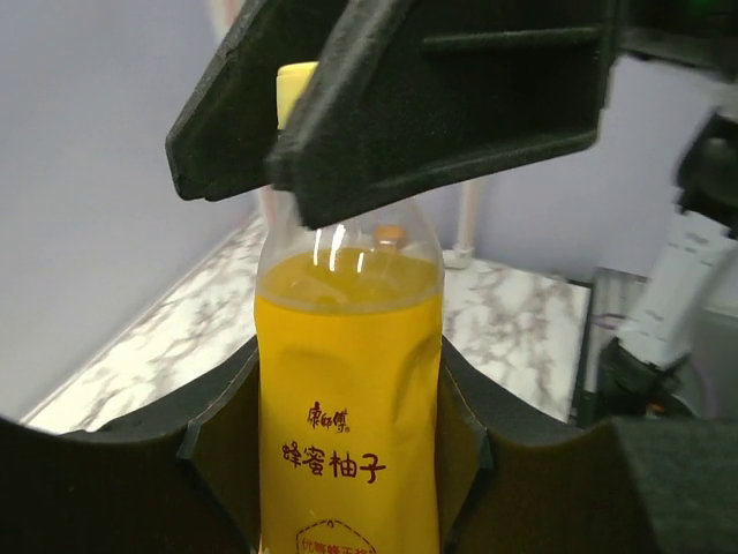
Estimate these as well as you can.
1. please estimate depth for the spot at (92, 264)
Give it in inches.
About 27.9 in from the camera.
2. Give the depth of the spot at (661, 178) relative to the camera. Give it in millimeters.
I'd say 715 mm.
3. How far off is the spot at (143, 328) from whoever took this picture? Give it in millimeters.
Roughly 783 mm from the viewpoint.
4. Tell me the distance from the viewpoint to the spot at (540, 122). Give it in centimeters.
The depth is 9.8 cm.
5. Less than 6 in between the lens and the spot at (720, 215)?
no
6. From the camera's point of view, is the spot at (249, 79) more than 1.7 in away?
yes
